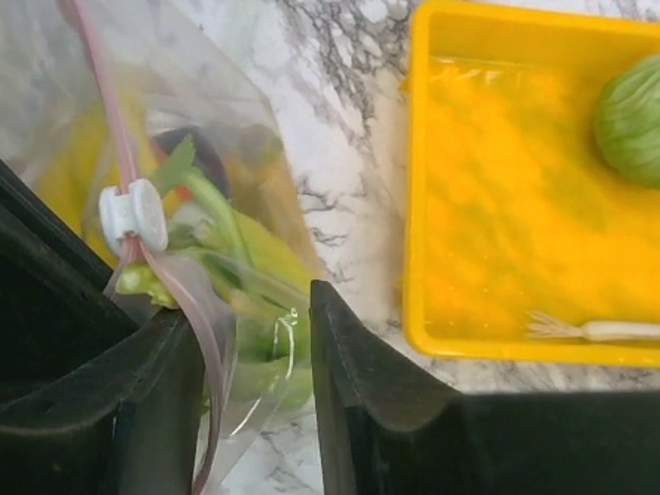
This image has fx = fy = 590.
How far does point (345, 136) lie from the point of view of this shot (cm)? Maybe 45.1cm.
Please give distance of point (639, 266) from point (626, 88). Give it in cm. approx 14.0cm
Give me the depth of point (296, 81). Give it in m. Point (296, 81) sits about 0.450m away.
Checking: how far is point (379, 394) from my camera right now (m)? Roughly 0.079m from the viewpoint.
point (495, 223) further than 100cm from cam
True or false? false
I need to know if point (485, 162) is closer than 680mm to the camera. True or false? true
